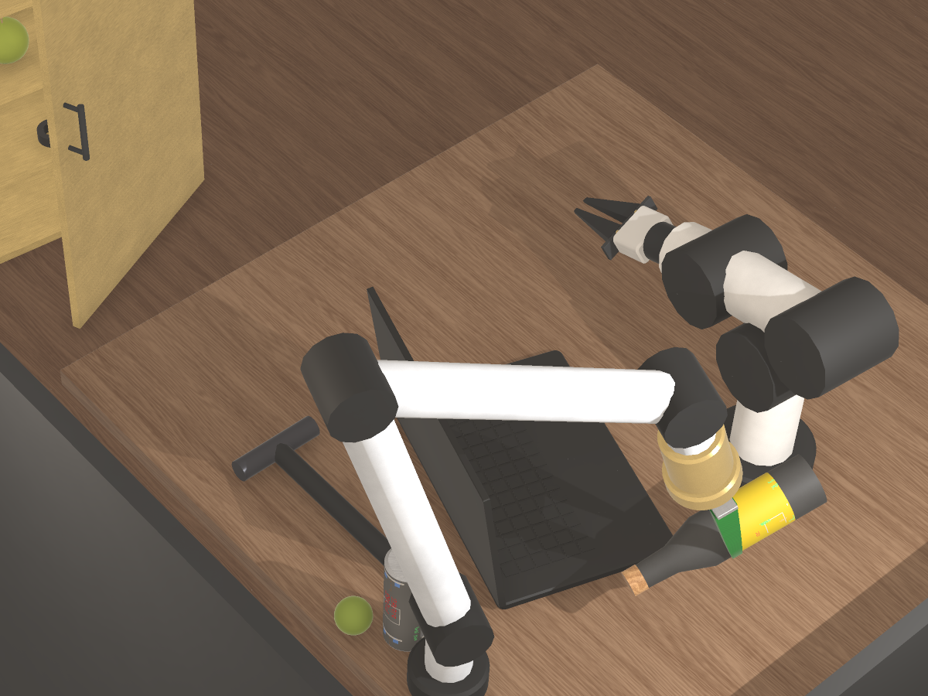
The ball has a width of 0.04 meters.
Judging by eye, the ball is 2.47 meters from the camera.
The distance from the camera to the bottle is 2.43 meters.
